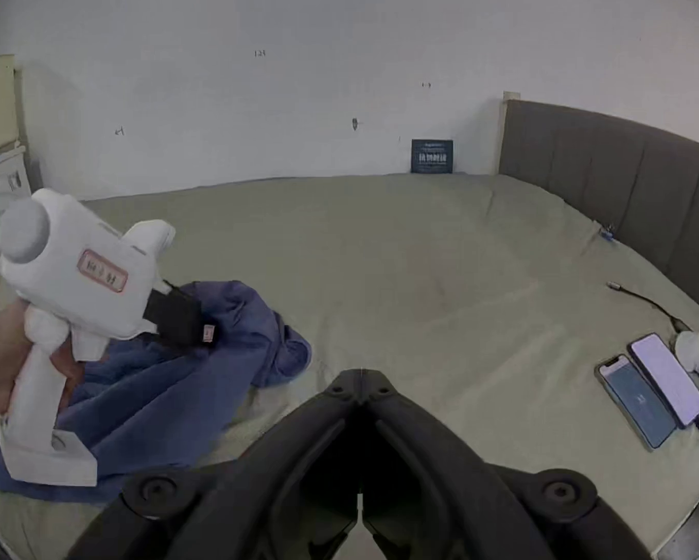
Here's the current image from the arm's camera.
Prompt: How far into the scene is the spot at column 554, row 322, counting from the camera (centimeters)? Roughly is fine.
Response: 35 cm.

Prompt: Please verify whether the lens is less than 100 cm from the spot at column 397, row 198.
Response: Yes.

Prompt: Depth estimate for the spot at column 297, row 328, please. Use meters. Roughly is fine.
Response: 0.38 m.

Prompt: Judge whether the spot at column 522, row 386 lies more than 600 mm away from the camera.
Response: No.

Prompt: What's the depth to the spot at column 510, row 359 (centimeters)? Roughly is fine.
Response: 32 cm.

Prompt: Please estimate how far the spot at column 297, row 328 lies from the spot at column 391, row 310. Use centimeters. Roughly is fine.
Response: 13 cm.

